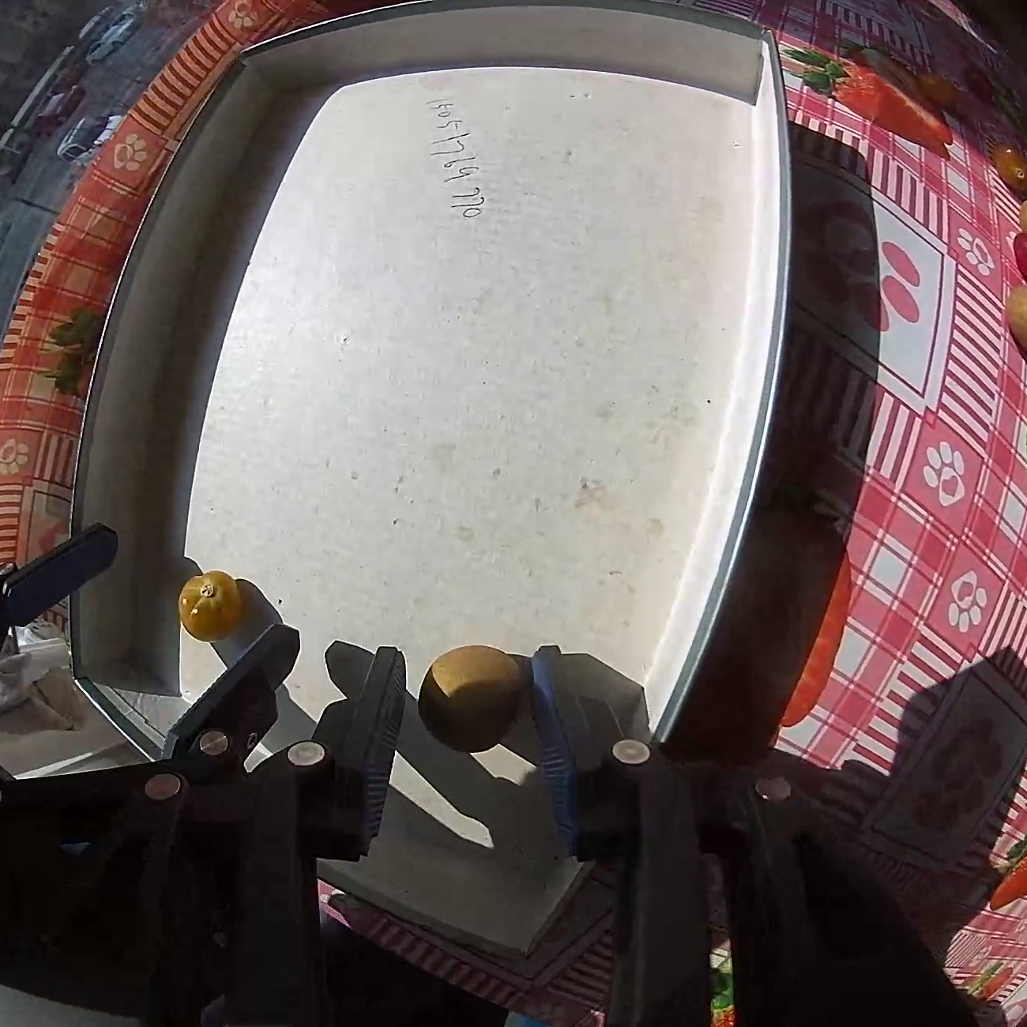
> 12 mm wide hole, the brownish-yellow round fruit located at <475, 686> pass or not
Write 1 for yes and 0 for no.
0
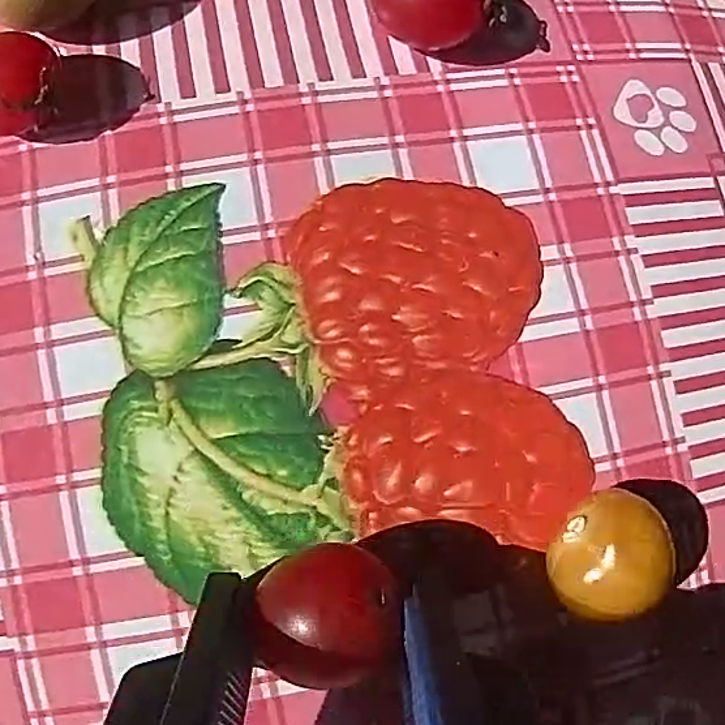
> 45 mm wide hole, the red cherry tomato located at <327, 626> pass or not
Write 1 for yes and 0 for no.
1
